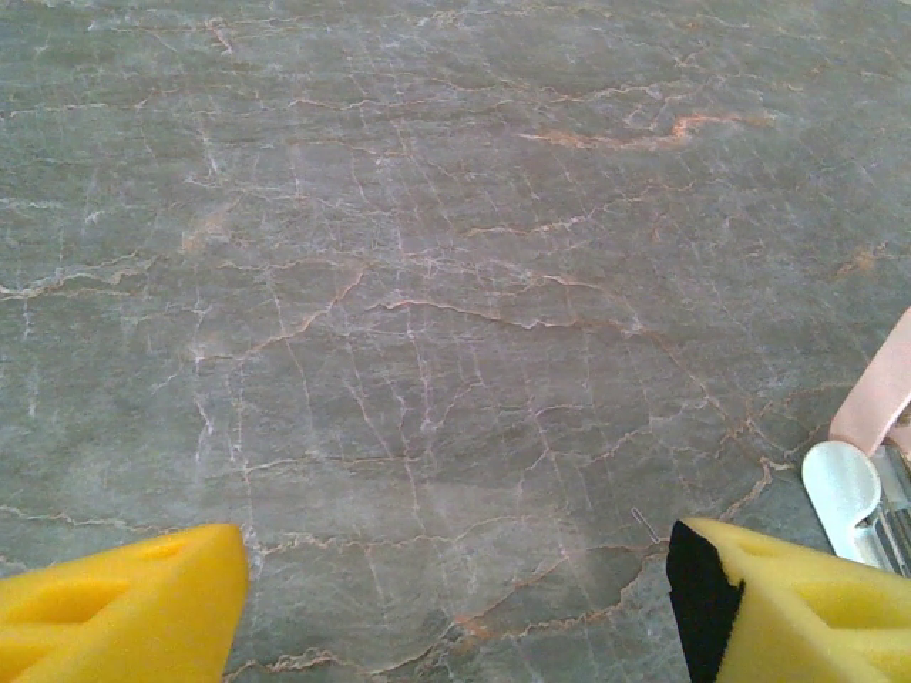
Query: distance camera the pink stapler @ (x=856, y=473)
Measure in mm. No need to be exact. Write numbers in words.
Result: one hundred eighty millimetres
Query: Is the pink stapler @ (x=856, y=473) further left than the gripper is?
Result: no
